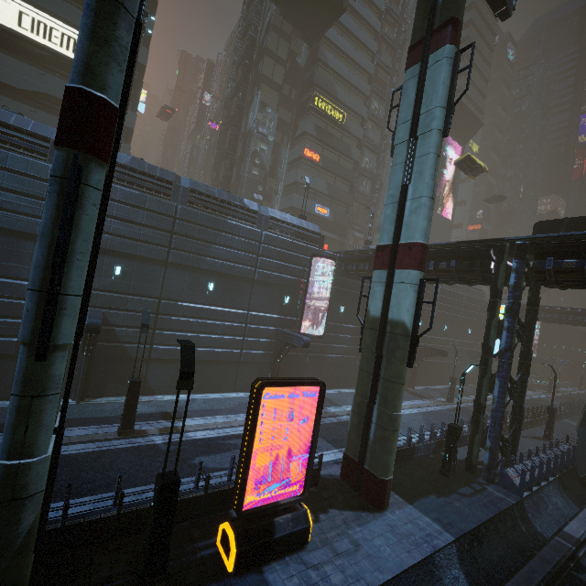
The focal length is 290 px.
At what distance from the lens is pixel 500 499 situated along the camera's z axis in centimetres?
1311

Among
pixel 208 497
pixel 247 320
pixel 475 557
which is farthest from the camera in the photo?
pixel 247 320

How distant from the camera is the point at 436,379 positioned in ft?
118

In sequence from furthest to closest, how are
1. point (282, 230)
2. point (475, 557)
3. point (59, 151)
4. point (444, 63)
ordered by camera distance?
point (282, 230)
point (444, 63)
point (475, 557)
point (59, 151)

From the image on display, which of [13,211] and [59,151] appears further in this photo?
[13,211]

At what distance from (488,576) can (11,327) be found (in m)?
22.3

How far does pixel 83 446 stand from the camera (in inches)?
466

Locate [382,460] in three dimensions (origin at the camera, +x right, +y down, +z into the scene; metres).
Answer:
(3.34, 6.26, 10.98)

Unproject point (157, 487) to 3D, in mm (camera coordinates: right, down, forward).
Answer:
(-3183, 4555, 6859)

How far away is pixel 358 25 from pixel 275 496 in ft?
166

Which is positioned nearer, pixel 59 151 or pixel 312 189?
pixel 59 151

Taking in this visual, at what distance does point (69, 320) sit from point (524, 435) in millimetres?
29850

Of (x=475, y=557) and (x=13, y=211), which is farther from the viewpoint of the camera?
(x=13, y=211)

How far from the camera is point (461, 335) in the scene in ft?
127

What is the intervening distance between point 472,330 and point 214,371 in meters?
36.3

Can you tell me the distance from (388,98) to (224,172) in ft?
94.4

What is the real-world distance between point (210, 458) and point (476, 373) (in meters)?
42.0

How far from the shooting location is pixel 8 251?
46.6 feet

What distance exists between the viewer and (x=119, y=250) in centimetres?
1656

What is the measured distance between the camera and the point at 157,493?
6.76m

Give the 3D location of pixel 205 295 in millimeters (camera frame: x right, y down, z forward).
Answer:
(-5866, 154, 19656)

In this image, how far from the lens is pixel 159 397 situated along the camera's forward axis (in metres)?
18.0

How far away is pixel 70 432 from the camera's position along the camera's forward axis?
12.7m
